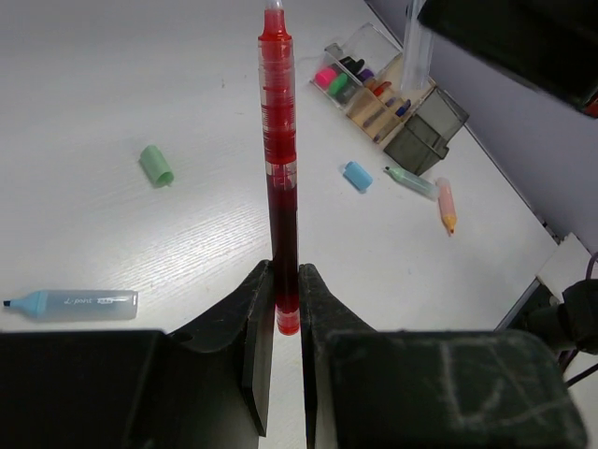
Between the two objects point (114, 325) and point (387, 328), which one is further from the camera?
point (387, 328)

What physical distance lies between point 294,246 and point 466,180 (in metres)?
0.623

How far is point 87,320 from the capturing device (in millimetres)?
321

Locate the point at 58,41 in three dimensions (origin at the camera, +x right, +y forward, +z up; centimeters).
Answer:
(-28.8, 42.8, 22.2)

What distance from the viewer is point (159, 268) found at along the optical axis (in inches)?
14.50

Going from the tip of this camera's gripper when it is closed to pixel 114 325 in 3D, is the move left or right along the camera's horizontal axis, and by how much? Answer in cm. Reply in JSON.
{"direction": "left", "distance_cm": 16.5}

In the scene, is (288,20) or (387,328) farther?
(288,20)

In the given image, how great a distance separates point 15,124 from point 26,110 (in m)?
0.021

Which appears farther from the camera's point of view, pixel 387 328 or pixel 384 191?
pixel 384 191

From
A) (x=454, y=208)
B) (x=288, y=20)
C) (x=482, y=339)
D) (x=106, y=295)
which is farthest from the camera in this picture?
(x=288, y=20)

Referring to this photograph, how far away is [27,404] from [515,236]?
0.738m

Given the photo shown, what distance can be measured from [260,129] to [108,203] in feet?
0.725

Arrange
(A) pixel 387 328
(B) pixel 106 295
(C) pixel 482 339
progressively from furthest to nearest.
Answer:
(A) pixel 387 328 > (B) pixel 106 295 > (C) pixel 482 339

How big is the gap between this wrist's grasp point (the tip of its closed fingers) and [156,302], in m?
0.250

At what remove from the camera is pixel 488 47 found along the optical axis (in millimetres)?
150

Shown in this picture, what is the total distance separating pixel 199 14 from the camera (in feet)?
1.802

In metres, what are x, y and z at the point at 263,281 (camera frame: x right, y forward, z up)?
(-0.013, 0.118, -0.017)

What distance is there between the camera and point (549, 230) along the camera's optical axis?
2.364 ft

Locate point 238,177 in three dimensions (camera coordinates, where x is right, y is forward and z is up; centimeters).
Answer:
(-7.8, 45.5, 6.5)

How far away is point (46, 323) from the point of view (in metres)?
0.308

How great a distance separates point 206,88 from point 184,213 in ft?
0.641

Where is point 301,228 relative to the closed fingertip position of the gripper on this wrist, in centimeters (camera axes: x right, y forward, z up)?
(0.5, 31.2, 1.8)

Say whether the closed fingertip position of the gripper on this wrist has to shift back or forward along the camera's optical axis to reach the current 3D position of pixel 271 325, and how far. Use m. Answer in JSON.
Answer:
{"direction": "back", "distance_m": 0.023}

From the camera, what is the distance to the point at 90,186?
0.373 meters

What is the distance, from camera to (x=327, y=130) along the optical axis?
1.834ft

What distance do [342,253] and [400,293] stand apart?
0.096m

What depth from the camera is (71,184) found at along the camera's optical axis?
366 millimetres
